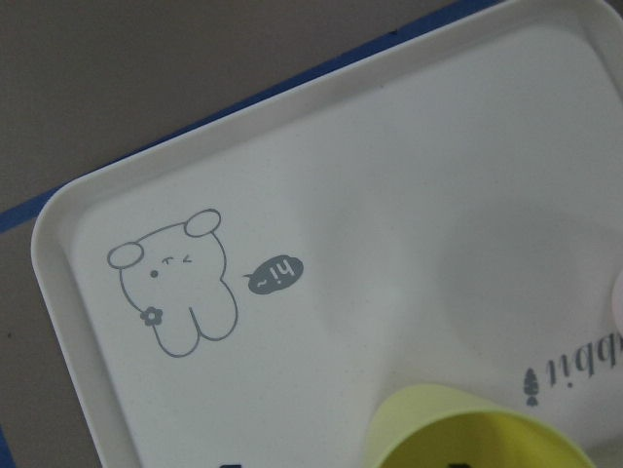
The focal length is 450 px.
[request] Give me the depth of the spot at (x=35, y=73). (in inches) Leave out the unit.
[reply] 9.4
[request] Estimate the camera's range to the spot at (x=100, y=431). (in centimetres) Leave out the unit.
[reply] 21.0
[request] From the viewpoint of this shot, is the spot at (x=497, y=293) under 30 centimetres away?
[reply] Yes.
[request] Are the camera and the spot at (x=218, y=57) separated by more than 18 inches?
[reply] No.
